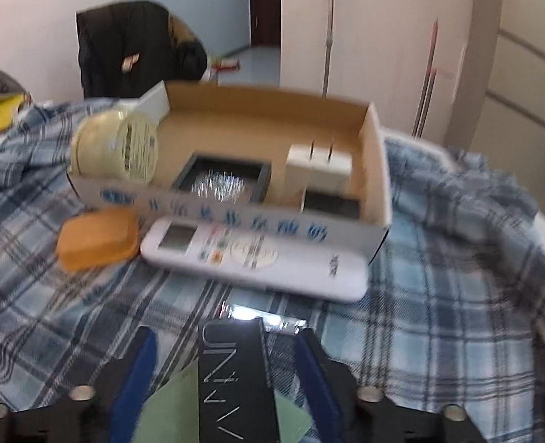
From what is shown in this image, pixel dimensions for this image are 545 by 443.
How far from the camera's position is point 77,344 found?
14.3cm

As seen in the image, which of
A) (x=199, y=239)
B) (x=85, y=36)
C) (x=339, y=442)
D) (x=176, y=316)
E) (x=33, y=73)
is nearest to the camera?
(x=339, y=442)

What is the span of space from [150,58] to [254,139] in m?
1.23

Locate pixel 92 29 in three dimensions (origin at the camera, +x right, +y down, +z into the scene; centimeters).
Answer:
(-78.1, -94.0, 106.2)

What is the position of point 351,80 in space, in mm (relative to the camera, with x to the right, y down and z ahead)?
(428, -729, 1449)

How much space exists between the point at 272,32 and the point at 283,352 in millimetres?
4420

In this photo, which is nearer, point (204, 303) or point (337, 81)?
point (204, 303)

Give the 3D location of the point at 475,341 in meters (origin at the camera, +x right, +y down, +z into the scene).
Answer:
(0.142, 0.074, 0.165)

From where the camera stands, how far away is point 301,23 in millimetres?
1346

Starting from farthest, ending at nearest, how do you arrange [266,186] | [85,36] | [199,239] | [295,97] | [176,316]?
[85,36] → [295,97] → [266,186] → [199,239] → [176,316]

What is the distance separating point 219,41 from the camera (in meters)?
3.16

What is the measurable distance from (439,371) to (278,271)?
11.9cm

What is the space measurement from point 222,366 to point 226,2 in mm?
3962

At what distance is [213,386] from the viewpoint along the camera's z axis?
0.389 ft

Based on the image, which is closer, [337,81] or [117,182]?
[117,182]

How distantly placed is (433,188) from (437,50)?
139.8 centimetres

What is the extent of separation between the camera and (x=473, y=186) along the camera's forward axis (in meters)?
0.27

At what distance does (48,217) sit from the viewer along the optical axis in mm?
219

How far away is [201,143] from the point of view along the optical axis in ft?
0.99

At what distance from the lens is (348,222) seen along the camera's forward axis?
183mm

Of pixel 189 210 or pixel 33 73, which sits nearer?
pixel 189 210

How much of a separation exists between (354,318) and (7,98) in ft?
2.21

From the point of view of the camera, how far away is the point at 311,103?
12.44 inches
